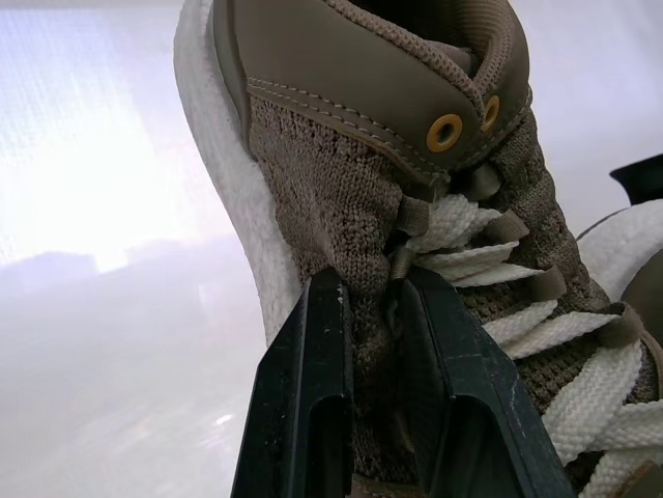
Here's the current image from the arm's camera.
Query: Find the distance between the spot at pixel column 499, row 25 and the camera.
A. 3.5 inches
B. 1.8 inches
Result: A
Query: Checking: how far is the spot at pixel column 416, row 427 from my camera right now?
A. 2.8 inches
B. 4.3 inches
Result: A
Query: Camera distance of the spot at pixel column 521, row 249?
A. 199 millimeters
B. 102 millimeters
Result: B
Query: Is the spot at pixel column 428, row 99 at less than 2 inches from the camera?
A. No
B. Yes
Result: A
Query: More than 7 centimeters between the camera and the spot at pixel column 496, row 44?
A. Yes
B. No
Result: A
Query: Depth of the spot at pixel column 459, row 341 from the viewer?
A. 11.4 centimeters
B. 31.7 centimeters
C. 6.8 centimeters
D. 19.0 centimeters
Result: C
